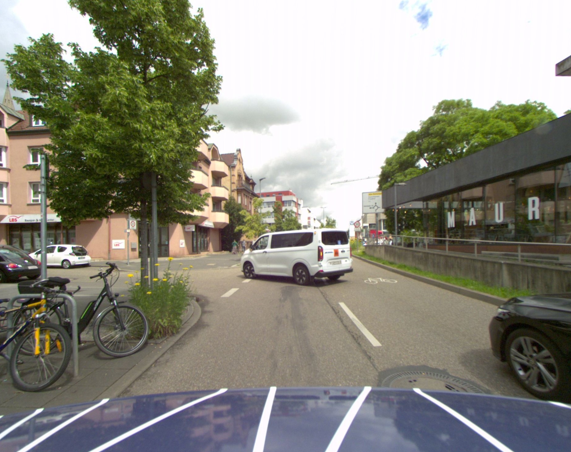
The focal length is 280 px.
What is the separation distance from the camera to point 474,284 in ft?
27.4

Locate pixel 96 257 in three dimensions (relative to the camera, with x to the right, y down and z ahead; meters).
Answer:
(-14.36, 2.38, 20.44)

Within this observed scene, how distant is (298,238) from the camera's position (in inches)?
391

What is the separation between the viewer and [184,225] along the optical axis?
21.3 feet

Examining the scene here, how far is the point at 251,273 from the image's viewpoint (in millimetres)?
11870

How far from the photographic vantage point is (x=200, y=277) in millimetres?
13379

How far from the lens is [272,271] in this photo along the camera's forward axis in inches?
421

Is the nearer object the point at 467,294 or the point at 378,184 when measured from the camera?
the point at 467,294

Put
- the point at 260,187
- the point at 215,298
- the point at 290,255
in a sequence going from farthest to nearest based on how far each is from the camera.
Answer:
the point at 260,187
the point at 290,255
the point at 215,298

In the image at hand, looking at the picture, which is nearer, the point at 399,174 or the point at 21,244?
the point at 21,244

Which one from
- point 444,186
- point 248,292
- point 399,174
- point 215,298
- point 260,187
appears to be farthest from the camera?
point 399,174

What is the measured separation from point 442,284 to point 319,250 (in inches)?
153

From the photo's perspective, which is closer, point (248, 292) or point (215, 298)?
point (215, 298)

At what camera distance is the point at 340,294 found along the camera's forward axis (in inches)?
339

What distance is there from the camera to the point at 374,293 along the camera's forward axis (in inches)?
335

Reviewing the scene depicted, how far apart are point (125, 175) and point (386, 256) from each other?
50.1ft

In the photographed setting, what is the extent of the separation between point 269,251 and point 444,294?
19.7 ft

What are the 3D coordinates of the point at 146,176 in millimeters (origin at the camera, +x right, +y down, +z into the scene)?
(-1885, -648, 3749)

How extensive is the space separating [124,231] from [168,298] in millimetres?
18894

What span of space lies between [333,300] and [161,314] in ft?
16.3

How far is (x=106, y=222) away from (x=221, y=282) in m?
6.72

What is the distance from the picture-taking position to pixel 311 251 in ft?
30.5

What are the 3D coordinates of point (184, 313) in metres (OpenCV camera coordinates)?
(-1.66, 1.42, 4.38)
